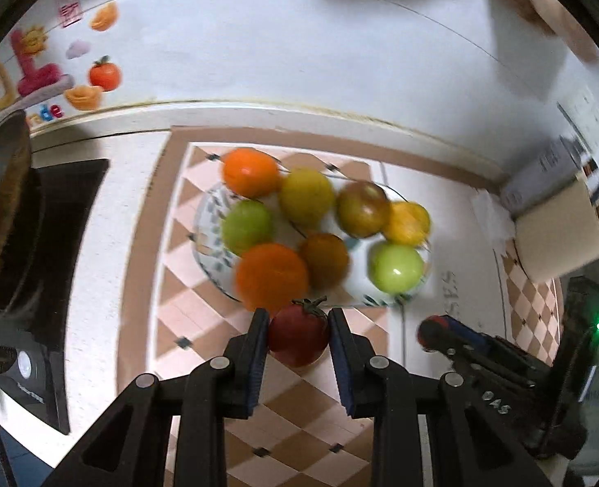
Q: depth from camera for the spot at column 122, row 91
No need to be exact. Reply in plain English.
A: About 0.25 metres from the camera.
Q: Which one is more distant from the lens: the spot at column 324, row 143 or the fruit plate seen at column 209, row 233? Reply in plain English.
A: I think the spot at column 324, row 143.
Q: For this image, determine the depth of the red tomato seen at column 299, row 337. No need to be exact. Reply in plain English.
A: It's 0.10 metres away.
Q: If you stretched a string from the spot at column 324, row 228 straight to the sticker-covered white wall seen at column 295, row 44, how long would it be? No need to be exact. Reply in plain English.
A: I'd say 0.23 metres.
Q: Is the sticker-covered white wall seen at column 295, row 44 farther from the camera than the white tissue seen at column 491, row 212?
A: nope
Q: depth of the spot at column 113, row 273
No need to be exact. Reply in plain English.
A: The camera is 0.23 metres from the spot at column 113, row 273.
